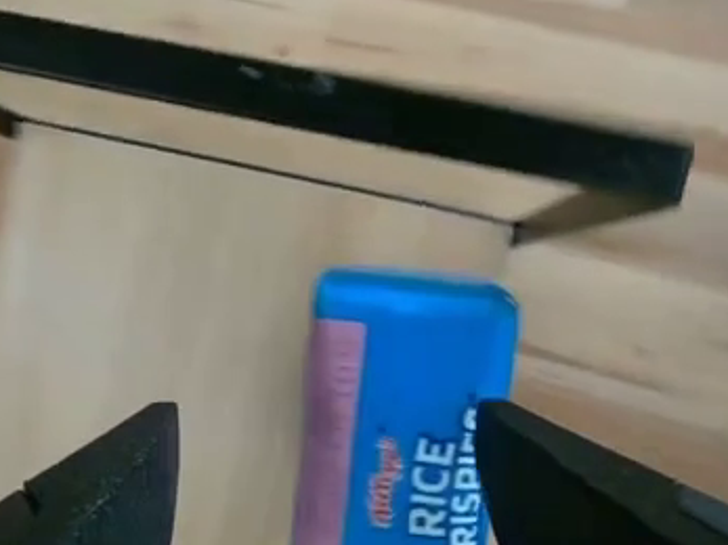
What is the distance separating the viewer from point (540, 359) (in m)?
0.30

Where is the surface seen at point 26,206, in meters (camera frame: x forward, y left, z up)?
(0.258, 0.135, 0.027)

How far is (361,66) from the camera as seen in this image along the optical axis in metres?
0.30

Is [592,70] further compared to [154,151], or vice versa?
[592,70]

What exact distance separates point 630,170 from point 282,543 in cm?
19.6

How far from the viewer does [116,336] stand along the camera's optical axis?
0.846 ft

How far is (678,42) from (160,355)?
24.5 cm

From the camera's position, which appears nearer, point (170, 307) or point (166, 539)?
point (166, 539)

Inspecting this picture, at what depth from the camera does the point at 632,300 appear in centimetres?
30.2

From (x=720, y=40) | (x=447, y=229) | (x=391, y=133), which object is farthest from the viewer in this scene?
(x=720, y=40)

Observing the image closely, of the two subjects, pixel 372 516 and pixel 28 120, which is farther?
pixel 28 120

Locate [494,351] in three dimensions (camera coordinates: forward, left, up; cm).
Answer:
(13.2, -2.4, -1.5)

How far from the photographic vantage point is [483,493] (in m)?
0.10

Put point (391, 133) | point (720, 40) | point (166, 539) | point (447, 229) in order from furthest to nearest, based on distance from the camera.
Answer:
point (720, 40) → point (447, 229) → point (391, 133) → point (166, 539)

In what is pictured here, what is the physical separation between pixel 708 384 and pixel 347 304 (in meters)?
0.23

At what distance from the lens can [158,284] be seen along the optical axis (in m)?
0.26

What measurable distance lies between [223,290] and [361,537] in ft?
0.48

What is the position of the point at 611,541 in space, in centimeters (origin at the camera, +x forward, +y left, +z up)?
(7.3, -2.5, -2.8)

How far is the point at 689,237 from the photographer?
0.30 meters

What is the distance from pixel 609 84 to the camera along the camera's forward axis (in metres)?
0.30

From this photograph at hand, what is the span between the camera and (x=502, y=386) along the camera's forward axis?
13.2 centimetres

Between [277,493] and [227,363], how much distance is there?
0.176 feet

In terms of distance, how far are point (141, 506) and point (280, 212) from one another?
0.608ft
